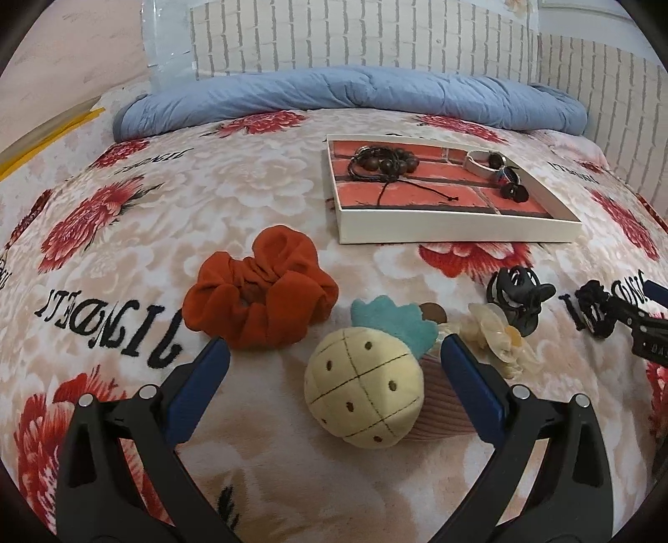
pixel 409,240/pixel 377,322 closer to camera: pixel 377,322
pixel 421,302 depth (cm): 18.0
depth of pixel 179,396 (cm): 6.4
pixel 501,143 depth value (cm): 52.3
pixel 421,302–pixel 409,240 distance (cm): 6.4
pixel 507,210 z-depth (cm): 27.7
